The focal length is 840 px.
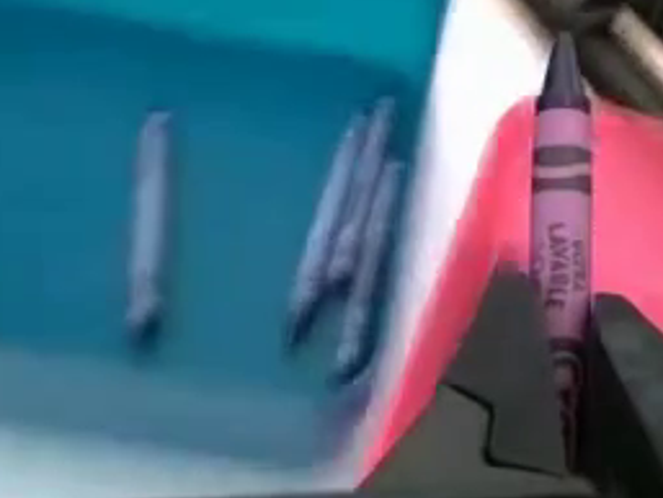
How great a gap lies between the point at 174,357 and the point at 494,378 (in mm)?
196

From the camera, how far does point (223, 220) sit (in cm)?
29.2

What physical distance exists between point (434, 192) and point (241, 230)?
6.8 cm

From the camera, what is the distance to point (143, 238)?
282 mm

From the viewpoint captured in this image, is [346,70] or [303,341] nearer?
[303,341]

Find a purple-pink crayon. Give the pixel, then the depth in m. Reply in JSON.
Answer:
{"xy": [558, 189], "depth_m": 0.102}

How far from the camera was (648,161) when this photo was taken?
266 mm

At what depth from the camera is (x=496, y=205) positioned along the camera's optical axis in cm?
23.9

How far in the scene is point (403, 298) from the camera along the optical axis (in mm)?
270

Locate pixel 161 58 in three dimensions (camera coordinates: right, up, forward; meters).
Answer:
(-0.064, 0.074, 0.335)

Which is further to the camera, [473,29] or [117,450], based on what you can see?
[473,29]

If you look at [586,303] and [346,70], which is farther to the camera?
[346,70]

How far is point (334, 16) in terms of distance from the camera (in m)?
0.329

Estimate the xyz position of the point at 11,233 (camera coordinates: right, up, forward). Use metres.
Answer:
(-0.099, 0.006, 0.288)

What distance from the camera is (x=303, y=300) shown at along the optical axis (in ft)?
0.887

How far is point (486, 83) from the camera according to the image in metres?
0.329

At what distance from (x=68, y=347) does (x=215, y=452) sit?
5.7cm

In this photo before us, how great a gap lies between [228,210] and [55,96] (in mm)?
82
